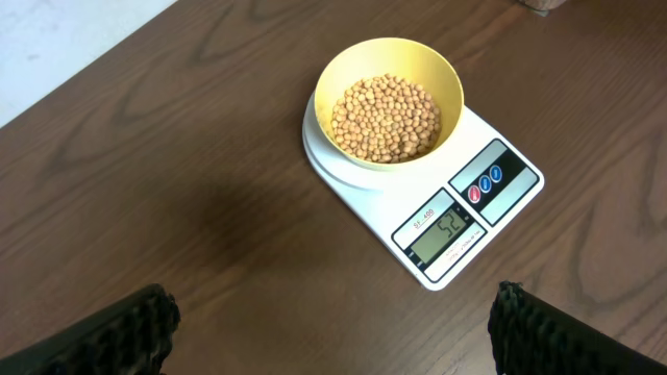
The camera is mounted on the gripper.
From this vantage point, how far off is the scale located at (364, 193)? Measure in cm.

31.2

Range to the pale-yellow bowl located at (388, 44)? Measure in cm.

29.5

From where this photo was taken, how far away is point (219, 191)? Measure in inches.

13.7

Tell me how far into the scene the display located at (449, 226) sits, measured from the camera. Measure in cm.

29.9

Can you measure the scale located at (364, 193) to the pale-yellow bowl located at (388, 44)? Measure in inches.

5.2

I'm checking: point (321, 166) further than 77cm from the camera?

no

